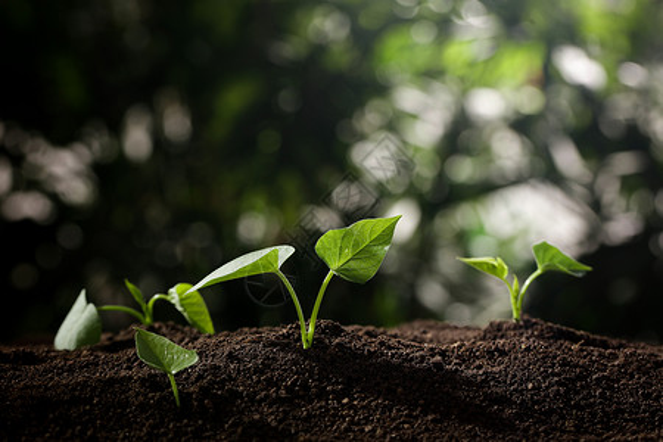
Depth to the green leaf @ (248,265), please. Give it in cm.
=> Maybe 43.5 cm.
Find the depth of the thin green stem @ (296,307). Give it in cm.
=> The camera is 46.6 cm from the thin green stem @ (296,307).
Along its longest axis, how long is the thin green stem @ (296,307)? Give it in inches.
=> I'd say 1.6 in.
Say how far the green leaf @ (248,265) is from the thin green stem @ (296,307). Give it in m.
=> I'd say 0.043 m.
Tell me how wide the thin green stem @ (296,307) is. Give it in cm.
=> My estimate is 0.3 cm.
